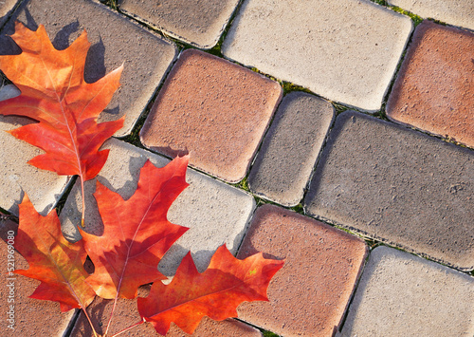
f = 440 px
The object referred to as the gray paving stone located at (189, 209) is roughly 190 millimeters long.
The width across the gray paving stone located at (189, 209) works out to 118 millimeters.
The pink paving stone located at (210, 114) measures 142 millimeters across.
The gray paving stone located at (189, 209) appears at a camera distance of 483 millimeters.
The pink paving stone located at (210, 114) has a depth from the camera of 488 millimeters.
